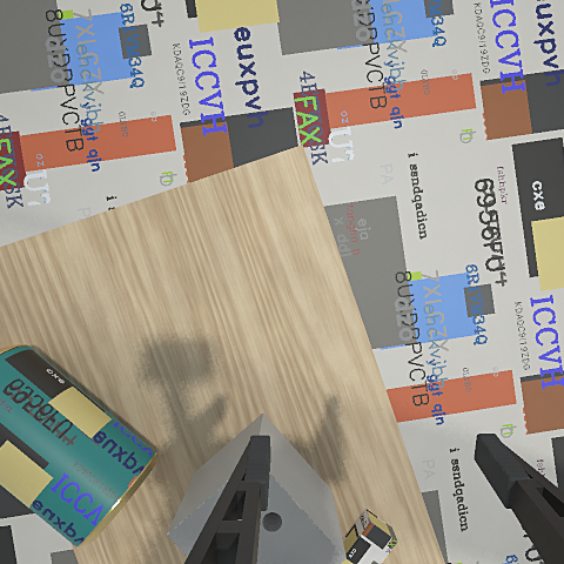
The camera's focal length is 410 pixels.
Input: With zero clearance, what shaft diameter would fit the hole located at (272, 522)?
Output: 11 mm
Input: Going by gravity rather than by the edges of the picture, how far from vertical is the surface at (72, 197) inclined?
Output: 90 deg
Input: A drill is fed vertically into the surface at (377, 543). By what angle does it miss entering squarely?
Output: 0 deg
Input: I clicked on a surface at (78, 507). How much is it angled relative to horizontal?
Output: 4 deg
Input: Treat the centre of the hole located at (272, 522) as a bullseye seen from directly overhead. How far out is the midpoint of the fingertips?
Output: 91 mm
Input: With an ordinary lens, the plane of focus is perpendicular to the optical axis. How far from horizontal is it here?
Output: 1 deg
